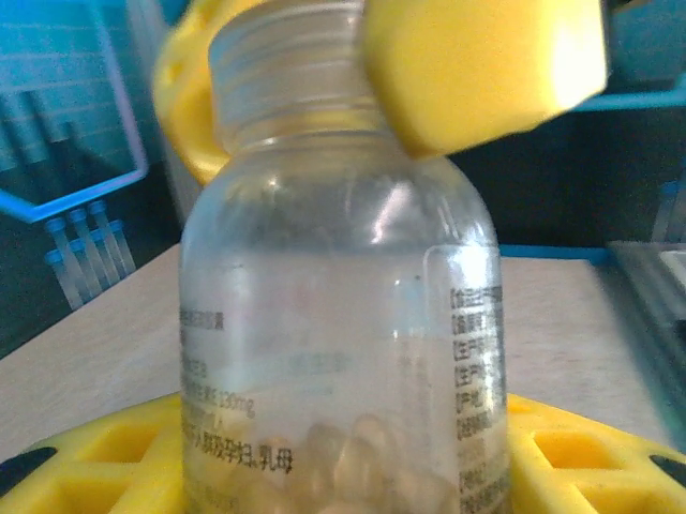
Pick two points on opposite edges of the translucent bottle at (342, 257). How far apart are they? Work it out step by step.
Real size ~ 4.8 cm
Edge pixels: (181, 261), (497, 254)
Apparent size = sqrt((497 - 181)**2 + (261 - 254)**2) = 316 px
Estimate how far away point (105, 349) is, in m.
0.506
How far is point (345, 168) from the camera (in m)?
0.055
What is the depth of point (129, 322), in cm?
55.8
